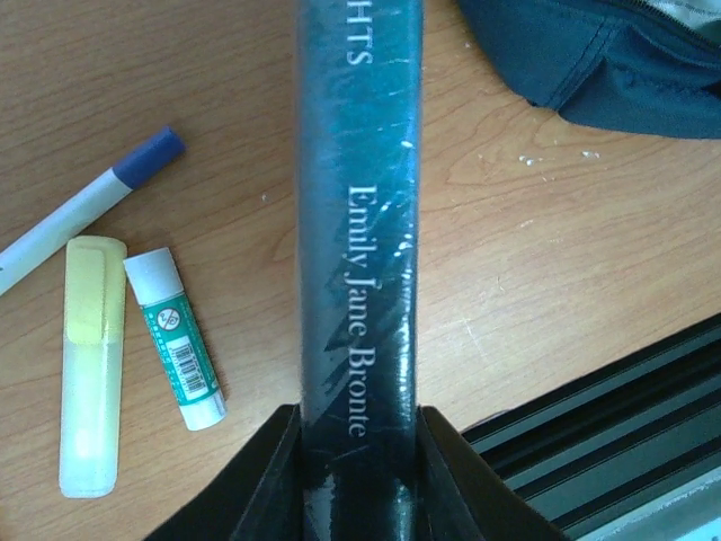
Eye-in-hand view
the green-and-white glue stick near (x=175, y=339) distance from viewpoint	7 inches
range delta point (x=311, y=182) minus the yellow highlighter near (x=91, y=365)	-4 inches
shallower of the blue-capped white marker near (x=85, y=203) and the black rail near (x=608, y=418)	the blue-capped white marker
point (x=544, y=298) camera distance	9 inches
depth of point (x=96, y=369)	8 inches
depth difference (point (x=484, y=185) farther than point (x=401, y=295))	6 inches
